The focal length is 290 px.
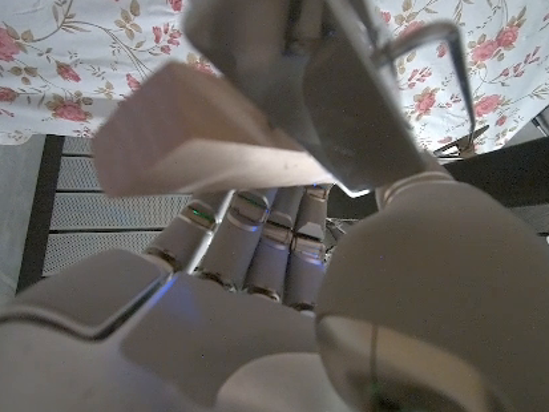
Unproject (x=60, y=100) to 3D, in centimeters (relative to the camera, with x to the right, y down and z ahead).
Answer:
(-49.1, -22.1, 69.4)

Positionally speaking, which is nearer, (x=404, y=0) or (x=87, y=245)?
(x=404, y=0)

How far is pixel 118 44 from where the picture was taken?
0.613 meters

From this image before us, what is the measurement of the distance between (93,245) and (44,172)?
0.421m

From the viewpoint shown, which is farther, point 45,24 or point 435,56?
point 435,56

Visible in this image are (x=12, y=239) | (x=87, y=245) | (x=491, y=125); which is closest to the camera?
(x=491, y=125)

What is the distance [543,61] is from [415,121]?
1.045ft

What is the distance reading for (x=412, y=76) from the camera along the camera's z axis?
763 millimetres

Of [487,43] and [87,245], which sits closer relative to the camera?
[487,43]

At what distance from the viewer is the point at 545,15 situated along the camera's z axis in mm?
691

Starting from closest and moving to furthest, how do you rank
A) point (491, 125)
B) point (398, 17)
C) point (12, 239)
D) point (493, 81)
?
point (398, 17) → point (493, 81) → point (491, 125) → point (12, 239)

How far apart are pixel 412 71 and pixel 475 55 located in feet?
0.483

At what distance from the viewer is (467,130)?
950mm

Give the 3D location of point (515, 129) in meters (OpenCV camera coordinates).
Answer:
(0.794, -0.230, 0.997)

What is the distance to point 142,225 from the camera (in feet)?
4.760

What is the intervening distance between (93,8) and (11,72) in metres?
0.243

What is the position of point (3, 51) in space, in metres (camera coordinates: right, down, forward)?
(-0.531, -0.278, 0.600)

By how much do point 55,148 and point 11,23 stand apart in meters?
1.108

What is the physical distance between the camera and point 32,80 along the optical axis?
65.3cm

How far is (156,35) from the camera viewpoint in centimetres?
60.9

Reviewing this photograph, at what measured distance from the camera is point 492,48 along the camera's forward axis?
732mm

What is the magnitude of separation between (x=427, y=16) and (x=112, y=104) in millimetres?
724

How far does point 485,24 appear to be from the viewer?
68.3 cm
